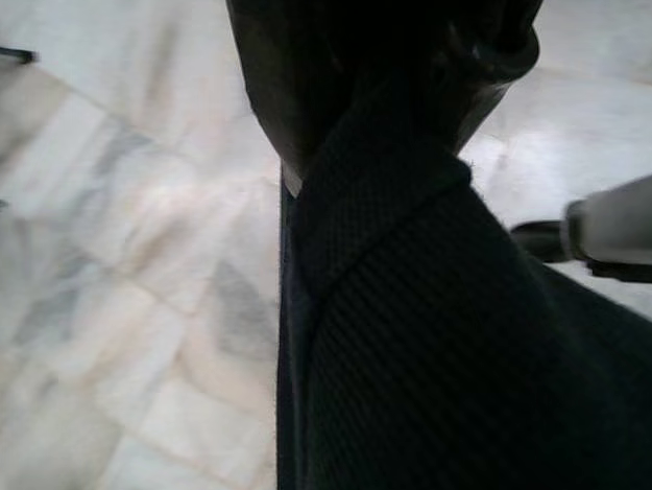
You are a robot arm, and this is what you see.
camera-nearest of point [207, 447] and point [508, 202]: Point [508, 202]
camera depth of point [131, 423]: 83cm
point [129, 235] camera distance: 85cm
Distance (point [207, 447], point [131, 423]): 17cm
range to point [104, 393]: 85cm
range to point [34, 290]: 90cm
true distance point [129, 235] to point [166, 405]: 35cm
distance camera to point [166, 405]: 81cm
